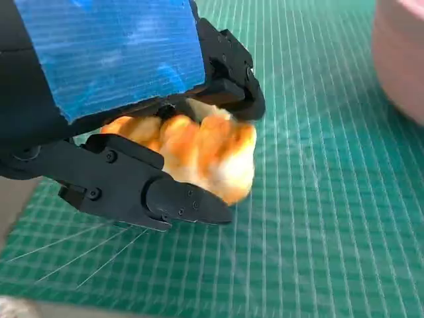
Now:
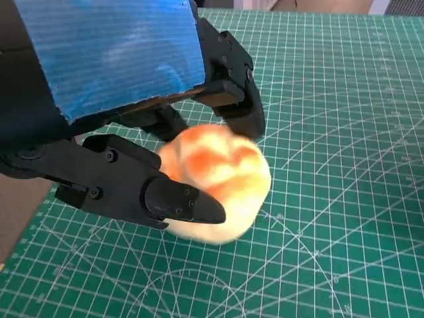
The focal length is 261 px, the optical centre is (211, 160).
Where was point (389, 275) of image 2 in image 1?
[339, 142]
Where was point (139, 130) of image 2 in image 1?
hidden
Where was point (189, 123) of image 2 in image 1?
hidden
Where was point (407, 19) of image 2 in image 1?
out of view
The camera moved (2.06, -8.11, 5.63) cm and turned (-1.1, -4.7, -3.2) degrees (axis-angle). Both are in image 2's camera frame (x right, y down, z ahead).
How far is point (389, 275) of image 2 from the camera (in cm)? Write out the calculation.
Match in image 1: (339, 142)
Lens distortion: small
Without the rotation = (339, 142) rotated by (1.1, 4.7, 3.2) degrees = (368, 144)
Disparity in y = 144 - 275 = -131 px
Pixels from centre = 144 - 160 = -16 px
Depth = (focal length * move down - pixels from centre * move ahead) / disparity = (261 * (-8.11) - (-16) * 5.63) / (-131) = (-2116.71 - (-90.08)) / (-131) = -2026.63 / (-131) = 15.5 cm
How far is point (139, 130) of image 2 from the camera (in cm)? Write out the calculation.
Match in image 1: hidden, so can't triangulate
Depth: about 23.0 cm
